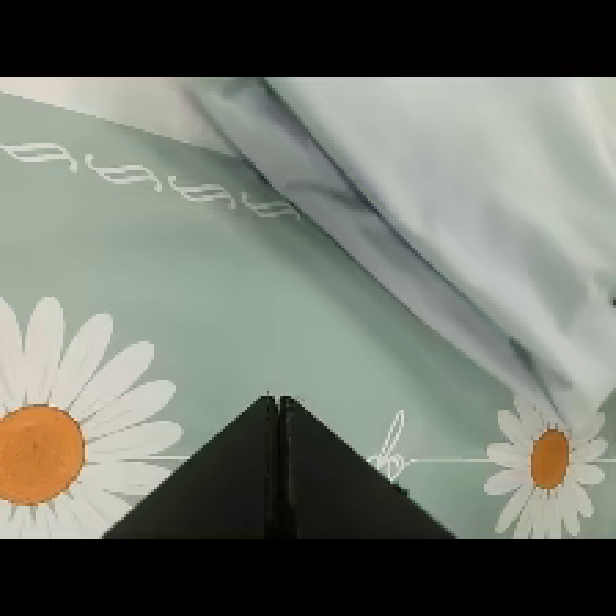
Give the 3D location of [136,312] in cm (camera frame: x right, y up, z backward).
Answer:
(-6.2, 0.3, -27.2)

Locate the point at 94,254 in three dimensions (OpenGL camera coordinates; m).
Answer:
(-0.076, 0.026, -0.263)

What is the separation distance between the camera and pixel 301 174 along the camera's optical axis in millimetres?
308

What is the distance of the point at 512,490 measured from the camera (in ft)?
1.316

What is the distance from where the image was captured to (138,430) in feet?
0.901

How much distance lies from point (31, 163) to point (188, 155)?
0.064 meters

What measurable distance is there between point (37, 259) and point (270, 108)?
4.86 inches

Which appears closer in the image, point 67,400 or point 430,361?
point 67,400

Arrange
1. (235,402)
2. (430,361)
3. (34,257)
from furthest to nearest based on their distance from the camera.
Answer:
(430,361) → (235,402) → (34,257)

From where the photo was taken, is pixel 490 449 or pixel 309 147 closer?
pixel 309 147

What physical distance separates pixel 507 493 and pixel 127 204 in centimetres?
28.1

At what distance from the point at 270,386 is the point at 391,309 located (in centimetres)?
8.1

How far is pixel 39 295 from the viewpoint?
9.93 inches

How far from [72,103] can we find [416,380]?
0.217 metres

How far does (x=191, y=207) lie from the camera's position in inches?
11.16

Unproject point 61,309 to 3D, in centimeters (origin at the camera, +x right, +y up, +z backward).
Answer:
(-8.8, 0.4, -25.7)

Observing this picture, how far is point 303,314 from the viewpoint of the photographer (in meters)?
0.316

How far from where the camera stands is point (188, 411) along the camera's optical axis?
0.286m

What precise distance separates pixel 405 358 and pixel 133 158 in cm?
17.3

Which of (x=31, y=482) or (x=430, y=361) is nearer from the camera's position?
(x=31, y=482)

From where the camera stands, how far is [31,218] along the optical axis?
250mm

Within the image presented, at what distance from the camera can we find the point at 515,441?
0.401 metres

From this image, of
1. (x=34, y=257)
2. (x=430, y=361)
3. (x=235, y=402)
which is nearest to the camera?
(x=34, y=257)
